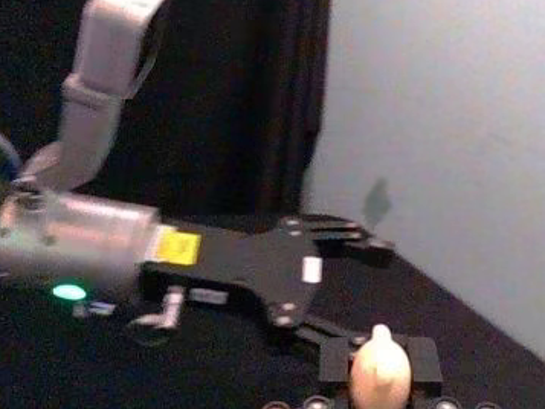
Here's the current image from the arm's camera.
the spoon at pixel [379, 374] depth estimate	14.3cm
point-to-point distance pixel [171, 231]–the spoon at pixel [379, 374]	23.2cm
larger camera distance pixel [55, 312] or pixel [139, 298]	Pixel [55, 312]
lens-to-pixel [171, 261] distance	34.0cm
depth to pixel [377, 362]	14.4cm
